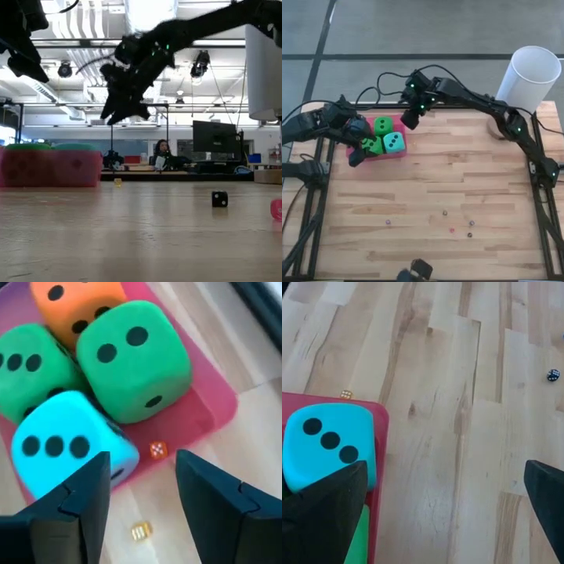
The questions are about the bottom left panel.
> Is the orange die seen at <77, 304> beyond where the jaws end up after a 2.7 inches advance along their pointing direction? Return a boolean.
true
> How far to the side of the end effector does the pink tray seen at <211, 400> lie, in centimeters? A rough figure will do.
right by 8
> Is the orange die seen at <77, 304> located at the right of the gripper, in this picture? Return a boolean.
false
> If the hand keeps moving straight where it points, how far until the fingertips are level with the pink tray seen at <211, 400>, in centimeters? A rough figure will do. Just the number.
14
